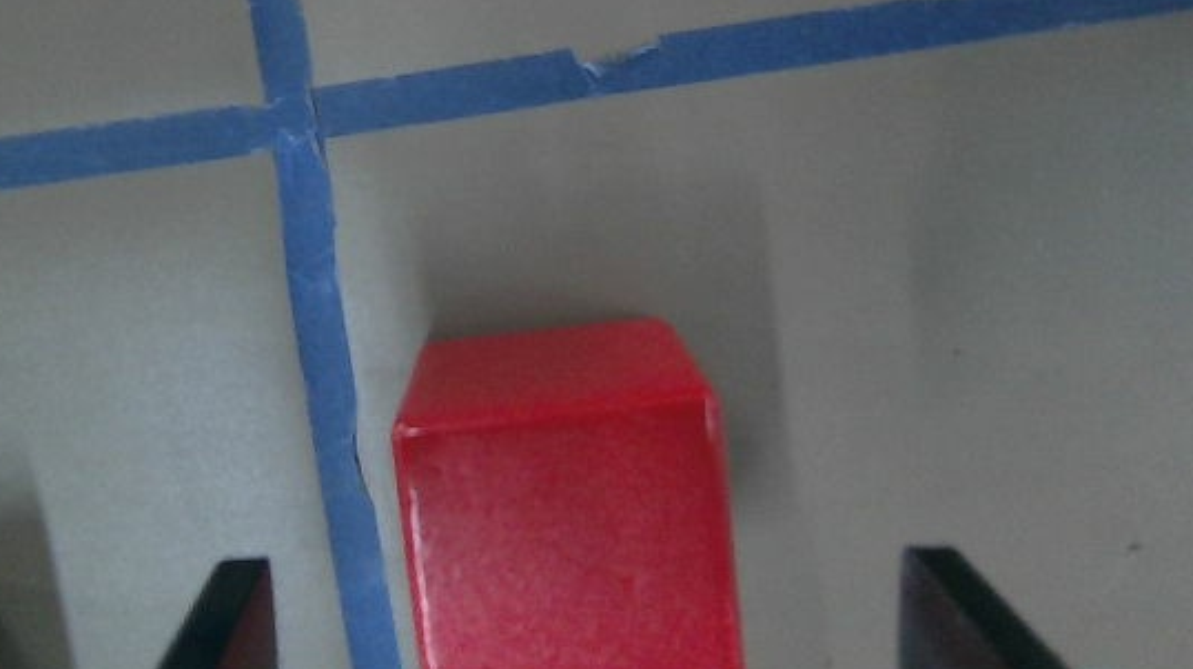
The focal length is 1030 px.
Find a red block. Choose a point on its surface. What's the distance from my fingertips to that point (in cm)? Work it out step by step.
Where the fingertips would meet: at (579, 574), depth ≈ 16.0 cm
Red block: at (559, 459), depth ≈ 15.2 cm
Ahead = object depth - fingertip depth = 15.2 - 16.0 = -0.8 cm
Right of the fingertips ≈ -0.3 cm
Down from the fingertips ≈ -2.0 cm
Distance = sqrt(ahead^2 + right^2 + down^2) = sqrt((-0.8)^2 + (-0.3)^2 + (-2.0)^2) = 2.2 cm
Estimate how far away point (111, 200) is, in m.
0.198
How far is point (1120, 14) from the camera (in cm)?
19.2
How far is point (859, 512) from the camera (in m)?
0.203
